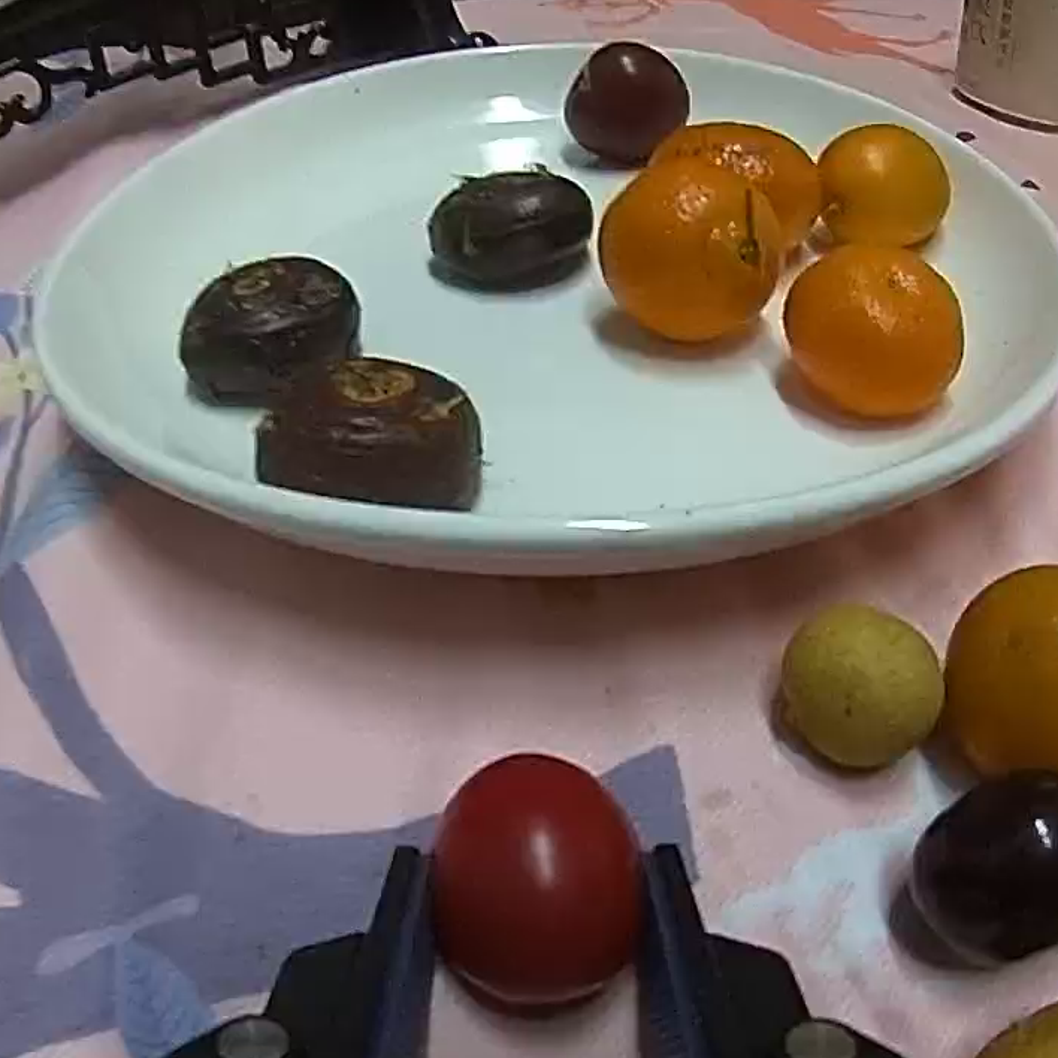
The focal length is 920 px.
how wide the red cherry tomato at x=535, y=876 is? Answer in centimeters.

Approximately 2.7 centimeters.

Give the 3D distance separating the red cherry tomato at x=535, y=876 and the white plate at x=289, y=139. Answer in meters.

Approximately 0.257 meters.

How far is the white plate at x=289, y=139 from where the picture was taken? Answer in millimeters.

Approximately 262 millimeters.

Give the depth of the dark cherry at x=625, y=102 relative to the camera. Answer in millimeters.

Approximately 248 millimeters.

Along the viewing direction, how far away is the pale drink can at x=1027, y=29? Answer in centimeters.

Approximately 29.1 centimeters.

